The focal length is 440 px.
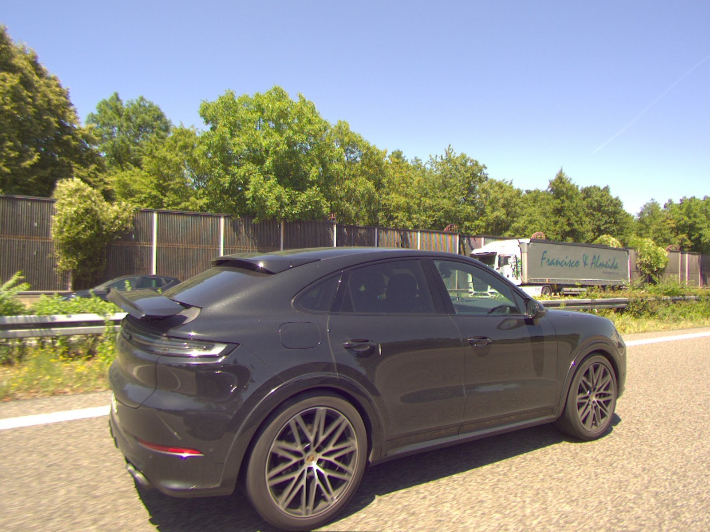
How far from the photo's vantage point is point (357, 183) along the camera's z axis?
105ft

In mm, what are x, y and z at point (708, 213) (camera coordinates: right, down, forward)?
(51281, -7233, 65757)

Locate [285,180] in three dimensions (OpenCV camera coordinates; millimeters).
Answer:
(-4610, -5423, 28705)

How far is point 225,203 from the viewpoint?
29.8 meters

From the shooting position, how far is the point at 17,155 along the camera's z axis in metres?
23.2

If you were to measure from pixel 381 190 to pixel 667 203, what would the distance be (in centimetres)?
5543

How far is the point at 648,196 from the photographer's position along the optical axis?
74.4 metres

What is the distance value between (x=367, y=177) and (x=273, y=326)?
33.6m

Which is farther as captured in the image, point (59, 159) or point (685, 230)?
point (685, 230)

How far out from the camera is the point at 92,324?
202 centimetres

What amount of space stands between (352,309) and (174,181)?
93.8 ft

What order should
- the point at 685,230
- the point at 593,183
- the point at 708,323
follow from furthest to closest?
the point at 685,230, the point at 593,183, the point at 708,323

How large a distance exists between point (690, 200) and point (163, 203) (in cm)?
7067

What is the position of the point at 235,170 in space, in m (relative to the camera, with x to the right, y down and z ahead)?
(-7.66, -5.91, 27.82)

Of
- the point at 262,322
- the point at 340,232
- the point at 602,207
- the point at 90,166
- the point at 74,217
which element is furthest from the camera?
the point at 602,207

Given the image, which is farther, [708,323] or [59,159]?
[59,159]

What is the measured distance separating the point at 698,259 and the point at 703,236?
4.16 m

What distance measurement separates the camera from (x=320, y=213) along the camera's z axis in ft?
105

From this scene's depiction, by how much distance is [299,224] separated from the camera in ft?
98.8

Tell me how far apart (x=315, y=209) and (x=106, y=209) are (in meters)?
12.6

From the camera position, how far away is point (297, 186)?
29.6m

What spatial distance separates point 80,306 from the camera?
6.67ft
